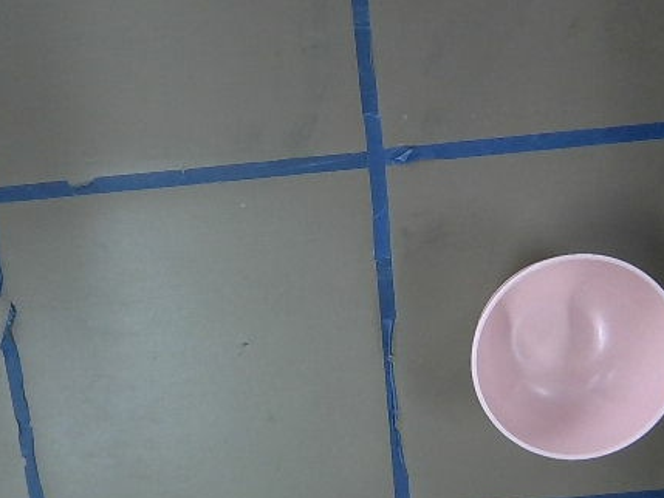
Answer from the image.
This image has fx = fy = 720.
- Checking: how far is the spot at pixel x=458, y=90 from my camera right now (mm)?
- 433 mm
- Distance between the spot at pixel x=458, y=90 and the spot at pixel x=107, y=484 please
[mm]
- 342 mm
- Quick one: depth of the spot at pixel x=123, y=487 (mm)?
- 478 mm
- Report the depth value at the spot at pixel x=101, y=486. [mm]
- 478 mm
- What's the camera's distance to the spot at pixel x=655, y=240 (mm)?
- 441 mm
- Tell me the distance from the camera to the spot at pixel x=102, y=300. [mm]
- 460 mm
